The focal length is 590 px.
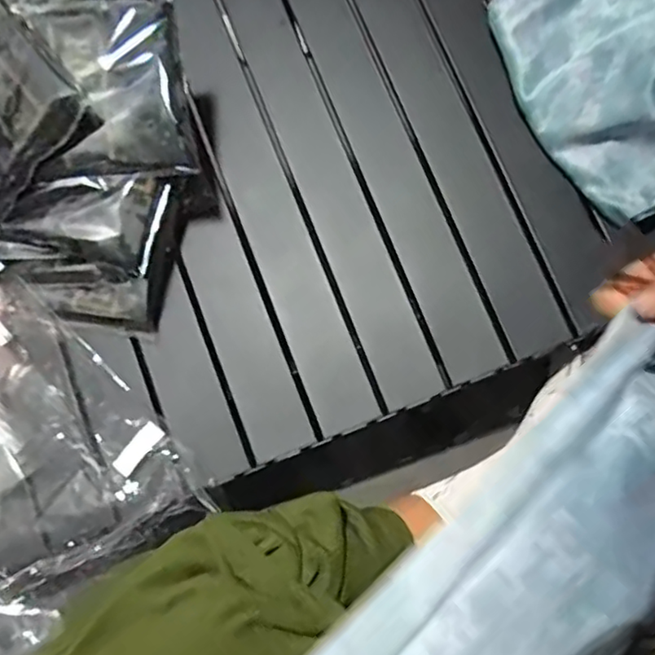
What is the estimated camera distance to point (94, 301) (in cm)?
53.2

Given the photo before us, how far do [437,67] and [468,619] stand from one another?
1.676 ft

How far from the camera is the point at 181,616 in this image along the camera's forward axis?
35.8cm

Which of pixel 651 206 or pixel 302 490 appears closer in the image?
pixel 651 206

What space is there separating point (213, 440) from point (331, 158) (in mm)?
272

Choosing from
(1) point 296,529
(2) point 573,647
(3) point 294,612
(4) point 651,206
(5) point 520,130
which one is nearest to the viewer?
(2) point 573,647

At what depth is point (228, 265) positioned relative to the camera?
1.789 feet

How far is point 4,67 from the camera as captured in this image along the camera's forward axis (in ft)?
1.684

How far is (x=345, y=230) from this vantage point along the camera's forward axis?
543 millimetres

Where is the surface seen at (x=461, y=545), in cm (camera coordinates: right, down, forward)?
(5.8, 9.5, 24.4)

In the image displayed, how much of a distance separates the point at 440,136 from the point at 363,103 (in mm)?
77

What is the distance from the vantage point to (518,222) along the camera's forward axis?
525mm

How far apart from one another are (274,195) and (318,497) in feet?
0.892

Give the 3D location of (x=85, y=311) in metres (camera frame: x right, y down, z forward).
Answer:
(-0.198, -0.009, 0.532)

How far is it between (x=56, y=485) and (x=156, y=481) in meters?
0.089

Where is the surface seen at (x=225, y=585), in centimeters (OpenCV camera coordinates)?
(-6.5, 16.6, 37.4)

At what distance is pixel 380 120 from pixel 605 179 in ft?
0.684

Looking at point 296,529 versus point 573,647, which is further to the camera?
point 296,529

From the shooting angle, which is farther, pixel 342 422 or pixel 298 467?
pixel 298 467

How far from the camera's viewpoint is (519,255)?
517mm

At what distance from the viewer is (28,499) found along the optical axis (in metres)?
0.502

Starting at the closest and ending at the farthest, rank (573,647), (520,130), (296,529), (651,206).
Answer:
(573,647)
(296,529)
(651,206)
(520,130)

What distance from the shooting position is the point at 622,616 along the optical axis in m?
0.228
